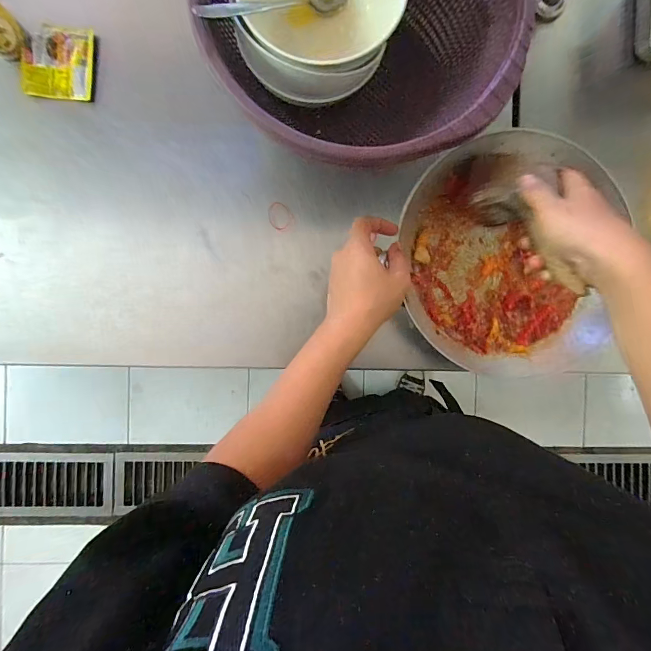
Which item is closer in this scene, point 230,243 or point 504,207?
point 504,207

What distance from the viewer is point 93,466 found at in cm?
125.3

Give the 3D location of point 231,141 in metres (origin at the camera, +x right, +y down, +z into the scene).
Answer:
(-0.117, -0.230, 0.481)

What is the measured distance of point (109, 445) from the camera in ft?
4.129

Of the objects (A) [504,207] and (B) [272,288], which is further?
(B) [272,288]

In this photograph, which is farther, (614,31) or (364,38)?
(614,31)

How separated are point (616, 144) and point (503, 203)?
34.9cm

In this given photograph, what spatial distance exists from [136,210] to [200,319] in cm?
15.6

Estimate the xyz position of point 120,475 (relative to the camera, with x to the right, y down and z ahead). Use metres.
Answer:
(-0.662, 0.484, 1.243)

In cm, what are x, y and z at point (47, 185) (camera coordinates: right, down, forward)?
(-34.5, -17.4, 47.8)

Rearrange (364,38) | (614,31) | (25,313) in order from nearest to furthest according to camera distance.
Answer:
(364,38) → (25,313) → (614,31)

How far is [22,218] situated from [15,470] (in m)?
1.143

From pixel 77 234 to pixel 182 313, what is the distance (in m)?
0.160

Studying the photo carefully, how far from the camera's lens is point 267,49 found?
1.200 feet

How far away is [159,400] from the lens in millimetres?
1258

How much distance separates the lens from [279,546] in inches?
7.04

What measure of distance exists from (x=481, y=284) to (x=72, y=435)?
1.370m

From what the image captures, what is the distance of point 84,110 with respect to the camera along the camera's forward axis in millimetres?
472

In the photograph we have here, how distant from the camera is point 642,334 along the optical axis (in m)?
0.291

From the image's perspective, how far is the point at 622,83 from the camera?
0.553m

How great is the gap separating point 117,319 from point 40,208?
167 millimetres

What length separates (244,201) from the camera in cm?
48.5

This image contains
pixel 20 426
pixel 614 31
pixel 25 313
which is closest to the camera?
pixel 25 313
